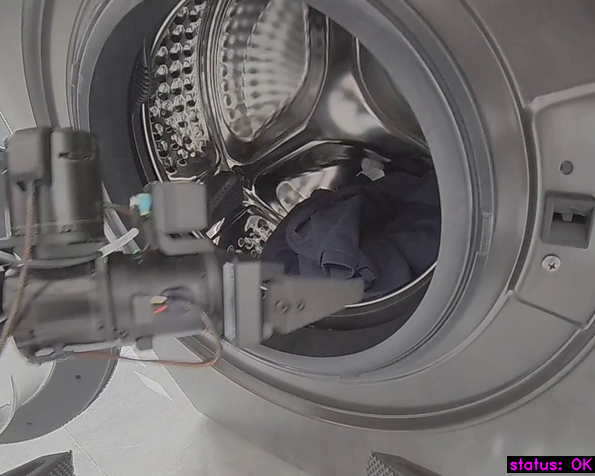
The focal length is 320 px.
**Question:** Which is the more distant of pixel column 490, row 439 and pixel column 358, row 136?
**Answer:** Pixel column 358, row 136, I'd say.

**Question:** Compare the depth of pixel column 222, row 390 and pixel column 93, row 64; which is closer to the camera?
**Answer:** That would be pixel column 93, row 64.

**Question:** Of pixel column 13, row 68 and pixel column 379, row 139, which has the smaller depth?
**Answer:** pixel column 13, row 68

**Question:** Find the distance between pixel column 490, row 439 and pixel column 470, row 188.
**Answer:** Looks like 19cm.

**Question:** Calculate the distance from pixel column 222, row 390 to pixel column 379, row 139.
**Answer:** That's roughly 41cm.

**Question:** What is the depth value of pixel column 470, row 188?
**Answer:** Depth: 13cm.

